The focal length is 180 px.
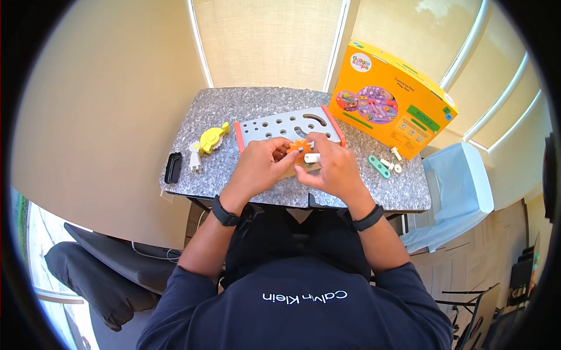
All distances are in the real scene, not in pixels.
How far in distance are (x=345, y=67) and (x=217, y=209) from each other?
51.0cm

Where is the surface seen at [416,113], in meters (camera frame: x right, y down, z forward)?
(0.409, -0.200, 0.417)

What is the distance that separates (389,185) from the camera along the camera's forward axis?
533 millimetres

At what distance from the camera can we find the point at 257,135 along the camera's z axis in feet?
1.305

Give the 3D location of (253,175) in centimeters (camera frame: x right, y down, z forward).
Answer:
(-5.0, -0.4, 28.7)

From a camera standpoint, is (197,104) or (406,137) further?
(197,104)

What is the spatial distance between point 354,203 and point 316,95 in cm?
53.2

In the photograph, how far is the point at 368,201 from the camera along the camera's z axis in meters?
0.318

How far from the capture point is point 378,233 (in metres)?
0.313

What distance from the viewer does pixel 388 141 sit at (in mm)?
582

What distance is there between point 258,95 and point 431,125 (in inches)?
25.34

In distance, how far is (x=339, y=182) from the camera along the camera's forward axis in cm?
30.6

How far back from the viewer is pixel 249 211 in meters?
0.326

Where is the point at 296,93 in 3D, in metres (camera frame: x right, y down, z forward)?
(0.048, -0.343, 0.672)

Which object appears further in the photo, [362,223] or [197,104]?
[197,104]

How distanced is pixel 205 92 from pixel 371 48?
2.175 ft

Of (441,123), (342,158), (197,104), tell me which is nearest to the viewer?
(342,158)

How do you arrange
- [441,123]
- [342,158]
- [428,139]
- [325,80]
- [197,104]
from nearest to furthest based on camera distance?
[342,158], [441,123], [428,139], [197,104], [325,80]

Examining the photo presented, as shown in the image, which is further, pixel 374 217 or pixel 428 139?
pixel 428 139

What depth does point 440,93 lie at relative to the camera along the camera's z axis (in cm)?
32.3

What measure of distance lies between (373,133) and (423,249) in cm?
110.6

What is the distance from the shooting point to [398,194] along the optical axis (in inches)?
20.47

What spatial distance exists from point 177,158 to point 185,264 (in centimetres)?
36.3
